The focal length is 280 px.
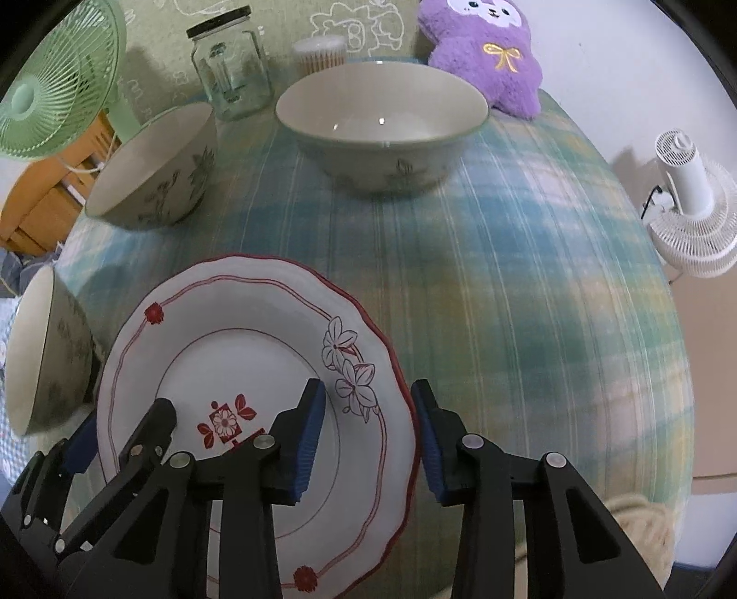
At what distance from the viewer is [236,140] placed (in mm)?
226

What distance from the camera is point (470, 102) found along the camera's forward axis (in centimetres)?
12.7

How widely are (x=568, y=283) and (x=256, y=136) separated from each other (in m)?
0.30

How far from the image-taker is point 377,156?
11.3 cm

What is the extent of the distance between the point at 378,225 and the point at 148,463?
0.583ft

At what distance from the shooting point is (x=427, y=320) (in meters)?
0.15

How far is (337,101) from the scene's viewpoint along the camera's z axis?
0.16 m

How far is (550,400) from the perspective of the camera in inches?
4.95

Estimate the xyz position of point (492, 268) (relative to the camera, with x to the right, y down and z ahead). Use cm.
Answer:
(7.5, -2.8, 15.6)

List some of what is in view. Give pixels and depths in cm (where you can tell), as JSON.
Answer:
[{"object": "white plate", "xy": [230, 349], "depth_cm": 13.3}, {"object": "white fan", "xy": [691, 197]}]

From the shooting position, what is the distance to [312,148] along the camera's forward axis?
0.12m

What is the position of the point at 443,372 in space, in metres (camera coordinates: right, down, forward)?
(0.039, 0.028, 0.136)

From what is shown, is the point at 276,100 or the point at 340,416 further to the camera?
the point at 276,100

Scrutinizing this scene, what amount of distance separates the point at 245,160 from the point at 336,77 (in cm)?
11.0

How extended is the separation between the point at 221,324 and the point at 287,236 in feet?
0.24

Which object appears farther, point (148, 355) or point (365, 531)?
point (148, 355)

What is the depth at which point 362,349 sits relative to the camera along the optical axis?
0.357ft

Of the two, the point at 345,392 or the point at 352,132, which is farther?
the point at 352,132
